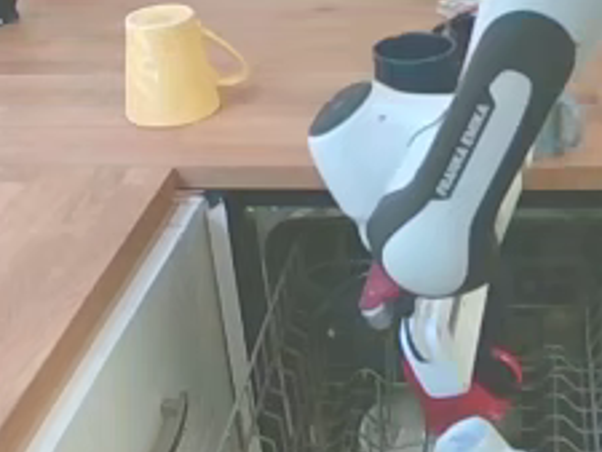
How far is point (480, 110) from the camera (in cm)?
70.2
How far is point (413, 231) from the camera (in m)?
0.76
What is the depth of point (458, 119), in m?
0.71
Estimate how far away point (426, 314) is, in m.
0.89
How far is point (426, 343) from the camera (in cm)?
88.1
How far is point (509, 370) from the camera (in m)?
1.01
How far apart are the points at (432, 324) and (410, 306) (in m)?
0.02
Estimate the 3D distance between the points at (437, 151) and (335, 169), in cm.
15.3
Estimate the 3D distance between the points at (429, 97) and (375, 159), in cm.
6.6
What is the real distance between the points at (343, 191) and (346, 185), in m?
0.007
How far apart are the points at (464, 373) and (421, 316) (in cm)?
6.5
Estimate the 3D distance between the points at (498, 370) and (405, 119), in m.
0.29
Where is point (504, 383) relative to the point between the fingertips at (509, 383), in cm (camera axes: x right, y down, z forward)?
-0.7, -0.4, -1.6
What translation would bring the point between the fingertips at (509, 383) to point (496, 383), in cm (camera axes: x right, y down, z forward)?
-1.5, -0.4, -1.4
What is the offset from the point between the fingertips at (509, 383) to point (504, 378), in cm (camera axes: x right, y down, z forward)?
-0.8, -1.1, -2.3
